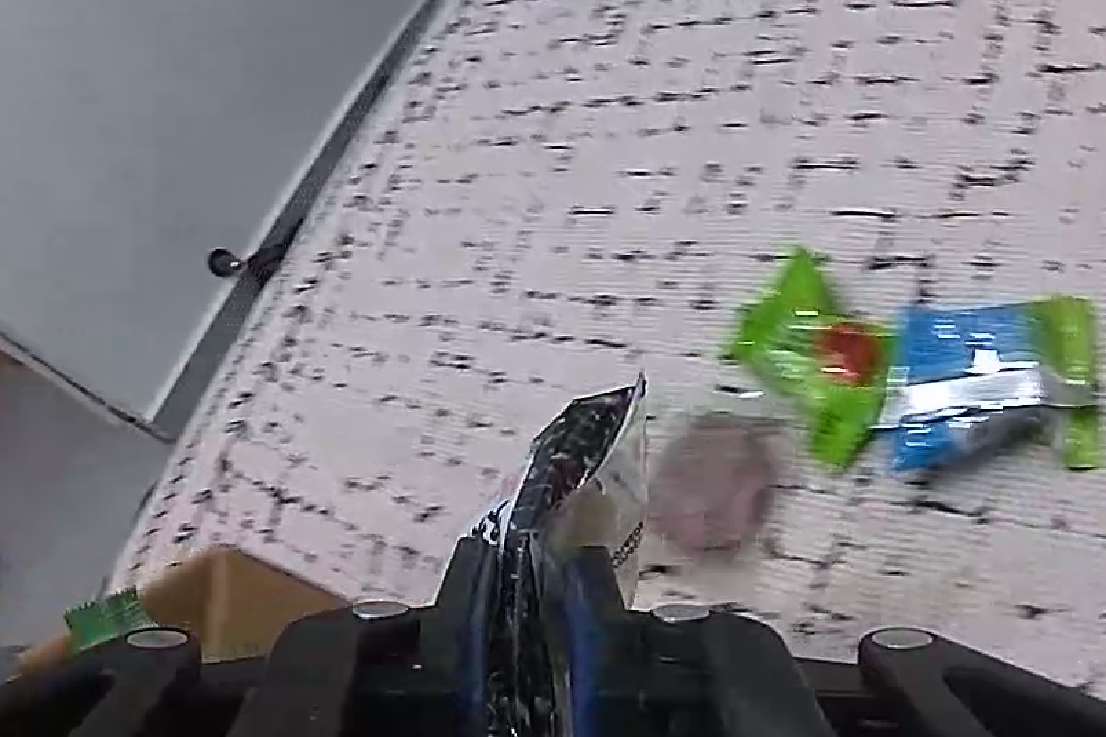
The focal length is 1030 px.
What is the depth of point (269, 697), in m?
0.080
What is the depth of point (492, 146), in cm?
50.5
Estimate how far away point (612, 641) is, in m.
0.099
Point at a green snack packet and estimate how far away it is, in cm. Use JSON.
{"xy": [800, 345], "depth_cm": 29.8}
